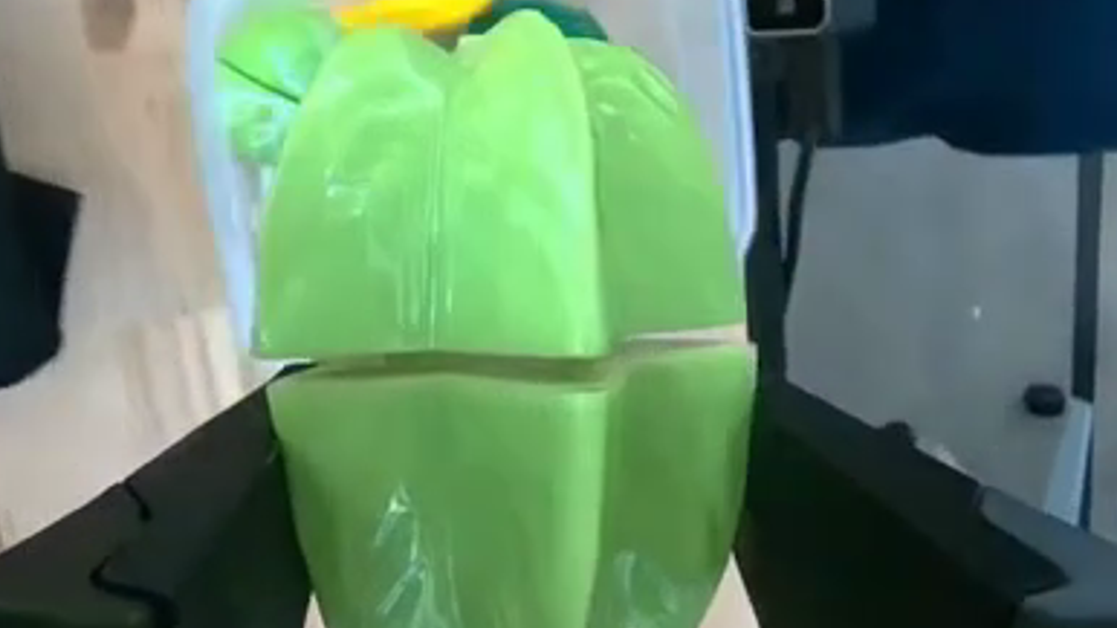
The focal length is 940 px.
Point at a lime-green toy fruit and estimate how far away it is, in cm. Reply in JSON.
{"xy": [519, 502], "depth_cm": 8.3}
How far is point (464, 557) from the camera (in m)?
0.087
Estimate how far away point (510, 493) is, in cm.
8.3
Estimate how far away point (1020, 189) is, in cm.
169.5
